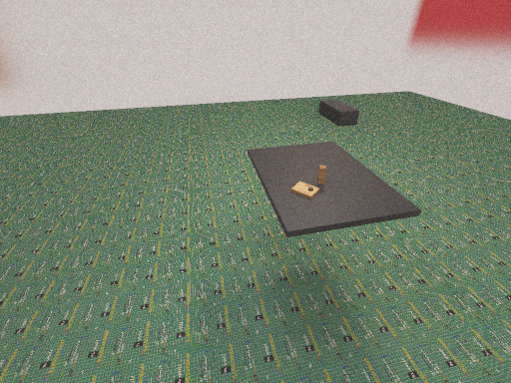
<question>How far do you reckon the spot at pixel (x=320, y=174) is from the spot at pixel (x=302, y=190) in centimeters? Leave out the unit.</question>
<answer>12.0</answer>
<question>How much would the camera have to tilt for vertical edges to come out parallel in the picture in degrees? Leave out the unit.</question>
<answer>33</answer>
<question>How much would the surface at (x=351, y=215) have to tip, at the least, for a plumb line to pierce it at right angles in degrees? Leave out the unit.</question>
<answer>2</answer>
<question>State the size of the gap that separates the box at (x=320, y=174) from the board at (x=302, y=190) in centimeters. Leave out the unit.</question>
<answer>5.0</answer>
